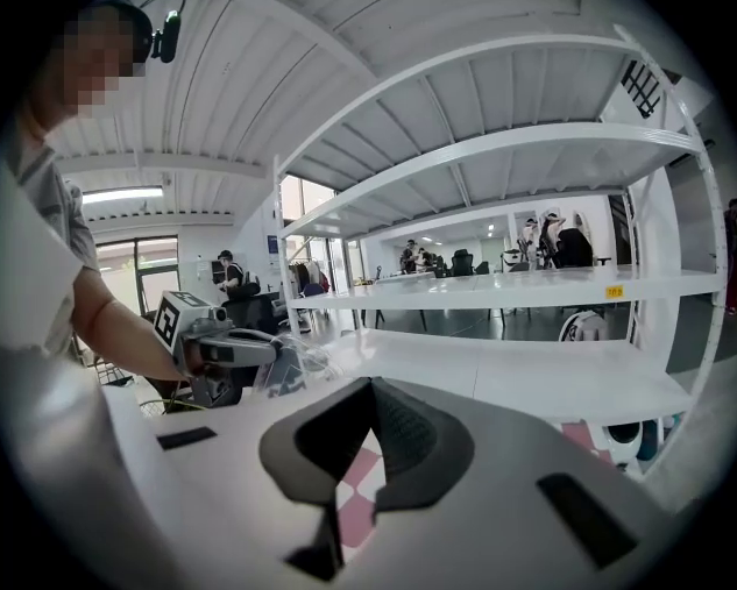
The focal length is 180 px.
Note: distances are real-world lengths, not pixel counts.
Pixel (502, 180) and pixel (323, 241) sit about 480.4 cm from each other.
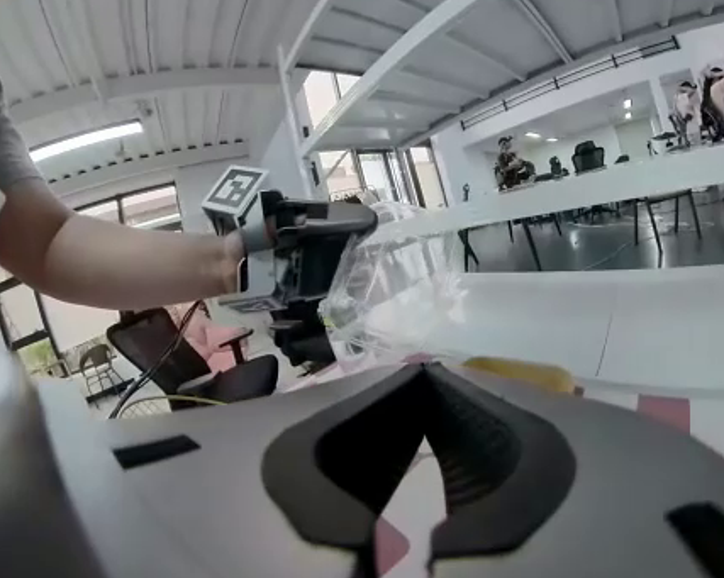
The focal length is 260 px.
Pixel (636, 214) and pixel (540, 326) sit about 194.2 cm from each other.
